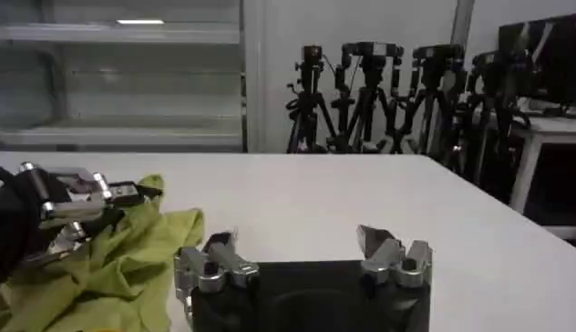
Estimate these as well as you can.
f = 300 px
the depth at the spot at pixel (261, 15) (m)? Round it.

As far as I can tell, the spot at pixel (261, 15) is 1.5 m from the camera.

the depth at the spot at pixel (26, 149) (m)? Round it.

As far as I can tell, the spot at pixel (26, 149) is 1.2 m from the camera.

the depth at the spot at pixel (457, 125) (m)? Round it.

As far as I can tell, the spot at pixel (457, 125) is 1.2 m from the camera.

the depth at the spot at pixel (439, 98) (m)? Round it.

As far as I can tell, the spot at pixel (439, 98) is 1.3 m from the camera.

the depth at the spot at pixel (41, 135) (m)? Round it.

As far as I can tell, the spot at pixel (41, 135) is 1.1 m from the camera.

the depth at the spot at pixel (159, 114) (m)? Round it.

As far as I can tell, the spot at pixel (159, 114) is 1.5 m from the camera.

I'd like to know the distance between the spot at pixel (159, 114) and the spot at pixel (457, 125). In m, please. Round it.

In the real scene, the spot at pixel (159, 114) and the spot at pixel (457, 125) are separated by 1.3 m, point to point.

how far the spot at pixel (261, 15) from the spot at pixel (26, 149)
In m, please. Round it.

The spot at pixel (261, 15) and the spot at pixel (26, 149) are 1.2 m apart.

